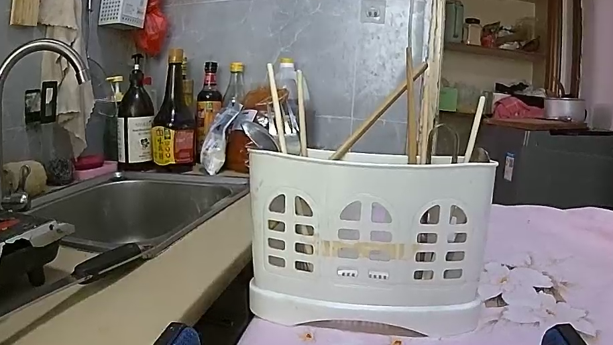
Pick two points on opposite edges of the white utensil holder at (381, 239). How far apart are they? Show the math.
Real size ≈ 17.4 cm
Opposite edges: (252, 235), (483, 249)
Size in pixels = √((483 - 252)² + (249 - 235)²) = 231 px
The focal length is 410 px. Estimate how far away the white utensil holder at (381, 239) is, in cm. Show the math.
Distance = focal length × real size / size in pixels = 410 × 17.4 / 231 = 30.9 cm
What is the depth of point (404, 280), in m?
0.290
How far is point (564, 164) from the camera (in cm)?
132.3
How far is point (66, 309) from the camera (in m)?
0.262
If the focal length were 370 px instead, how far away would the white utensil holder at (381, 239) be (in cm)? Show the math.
Distance = focal length × real size / size in pixels = 370 × 17.4 / 231 = 27.9 cm
